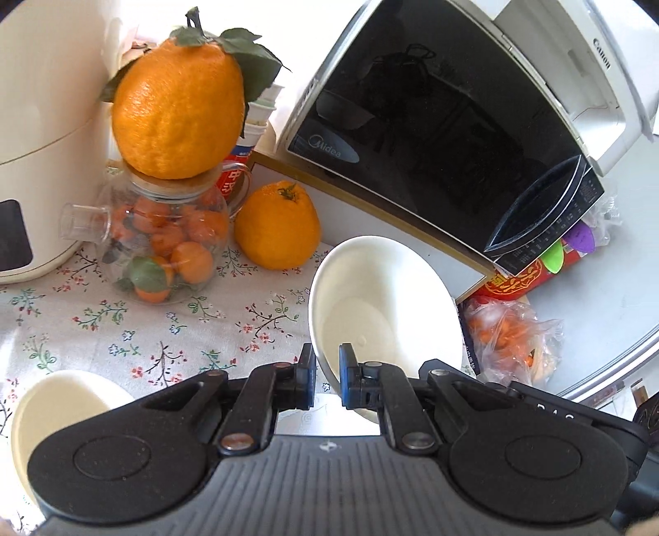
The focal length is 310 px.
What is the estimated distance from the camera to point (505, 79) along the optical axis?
0.24 metres

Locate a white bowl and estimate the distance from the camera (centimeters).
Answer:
[383, 296], 20.2 centimeters

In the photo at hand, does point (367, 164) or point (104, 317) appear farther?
point (367, 164)

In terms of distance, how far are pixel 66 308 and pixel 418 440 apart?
0.28 metres

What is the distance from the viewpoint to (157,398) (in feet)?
0.24

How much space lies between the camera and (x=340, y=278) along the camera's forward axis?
183mm

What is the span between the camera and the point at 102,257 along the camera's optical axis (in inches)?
8.81

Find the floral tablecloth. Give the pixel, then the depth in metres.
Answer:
(135, 330), 0.226 metres

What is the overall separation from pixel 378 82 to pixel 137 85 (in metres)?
0.22

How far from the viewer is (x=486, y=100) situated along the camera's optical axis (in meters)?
0.26

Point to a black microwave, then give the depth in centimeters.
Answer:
[445,135], 30.1 centimeters

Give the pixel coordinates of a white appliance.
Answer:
(36, 123)

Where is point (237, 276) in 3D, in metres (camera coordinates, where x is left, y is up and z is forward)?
(0.097, 0.004, 0.325)

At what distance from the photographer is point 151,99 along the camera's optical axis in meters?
0.13

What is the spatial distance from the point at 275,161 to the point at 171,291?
214 mm

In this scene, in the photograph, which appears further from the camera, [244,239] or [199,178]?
[244,239]

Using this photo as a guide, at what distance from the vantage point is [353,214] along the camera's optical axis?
1.413 ft

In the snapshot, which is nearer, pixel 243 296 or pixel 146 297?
pixel 146 297

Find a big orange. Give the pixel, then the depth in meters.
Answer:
(177, 107), 0.133 meters

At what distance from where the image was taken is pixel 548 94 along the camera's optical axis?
24.0 centimetres

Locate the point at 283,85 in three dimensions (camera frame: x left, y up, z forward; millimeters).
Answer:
(48, 216, 289)

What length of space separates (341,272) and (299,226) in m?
0.15
